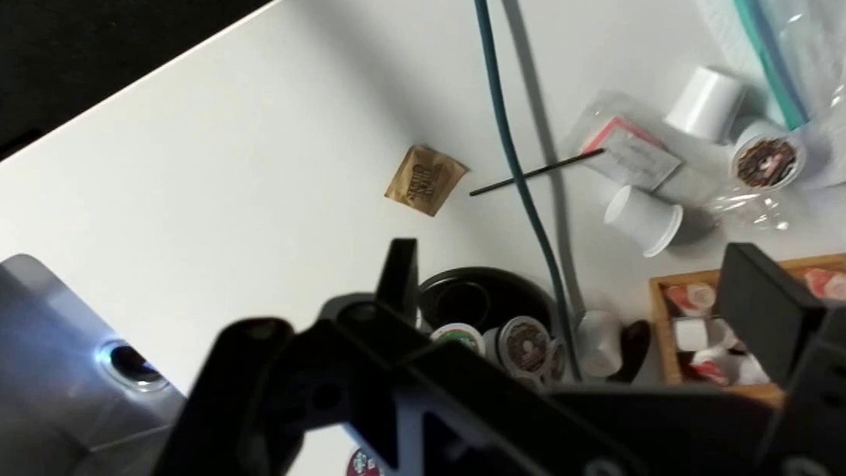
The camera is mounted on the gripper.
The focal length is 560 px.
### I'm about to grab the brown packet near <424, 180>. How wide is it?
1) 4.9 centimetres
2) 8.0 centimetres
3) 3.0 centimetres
1)

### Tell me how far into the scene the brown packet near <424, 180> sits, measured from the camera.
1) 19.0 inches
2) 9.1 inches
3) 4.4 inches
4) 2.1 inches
1)

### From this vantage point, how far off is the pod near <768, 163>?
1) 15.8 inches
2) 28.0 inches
1)

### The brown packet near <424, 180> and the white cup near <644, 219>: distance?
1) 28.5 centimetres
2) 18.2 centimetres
2)

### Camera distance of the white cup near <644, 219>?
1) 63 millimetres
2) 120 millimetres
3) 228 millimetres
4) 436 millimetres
4)

